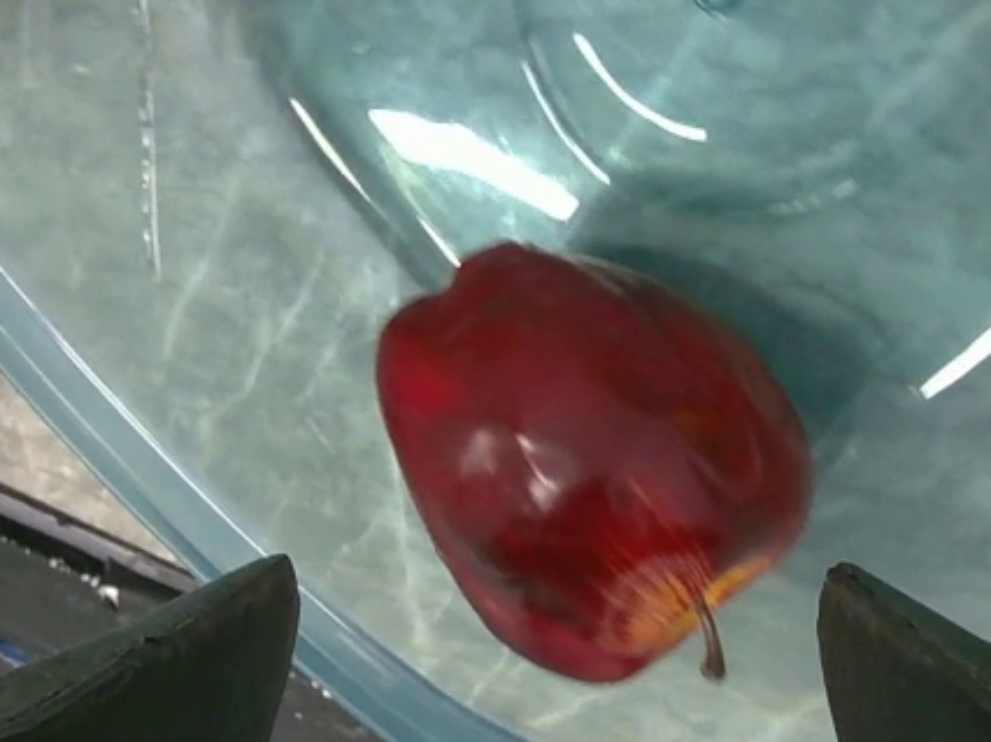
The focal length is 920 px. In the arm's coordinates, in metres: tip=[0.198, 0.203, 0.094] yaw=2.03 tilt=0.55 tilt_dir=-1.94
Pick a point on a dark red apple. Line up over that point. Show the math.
Dark red apple: pixel (589, 484)
Spot straight below the gripper: (574, 551)
Offset right in the image ≈ 0.001 m
Offset up in the image ≈ 0.011 m
Image right, in the arm's axes = (cos(yaw), sin(yaw)) = (cos(2.03), sin(2.03)) = (-0.443, 0.896)
Image up, in the arm's axes = (-sin(yaw), cos(yaw)) = (-0.896, -0.443)
Move = offset right × image right + offset up × image up = 0.001 × (-0.443, 0.896) + 0.011 × (-0.896, -0.443) = (-0.010, -0.004) m
Goal = tip + move = (0.198, 0.203) + (-0.010, -0.004) = (0.188, 0.199) m
Distance to move = √((-0.010)² + (-0.004)²) = 0.011 m
Lined up before the move (within 0.02 m)? 0.011 < 0.02, so yes
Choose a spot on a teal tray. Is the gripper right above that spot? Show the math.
Teal tray: pixel (56, 264)
Spot straight below the gripper: (574, 551)
Offset right in the image ≈ -0.203 m
Offset up in the image ≈ 0.014 m
Image right, in the arm's axes = (cos(yaw), sin(yaw)) = (cos(2.03), sin(2.03)) = (-0.443, 0.896)
Image up, in the arm's axes = (-sin(yaw), cos(yaw)) = (-0.896, -0.443)
Move = offset right × image right + offset up × image up = -0.203 × (-0.443, 0.896) + 0.014 × (-0.896, -0.443) = (0.077, -0.188) m
Goal = tip + move = (0.198, 0.203) + (0.077, -0.188) = (0.275, 0.015) m
Distance to move = √(0.077² + (-0.188)²) = 0.203 m
Lined up (within 0.02 m)? 0.203 ≥ 0.02, so no
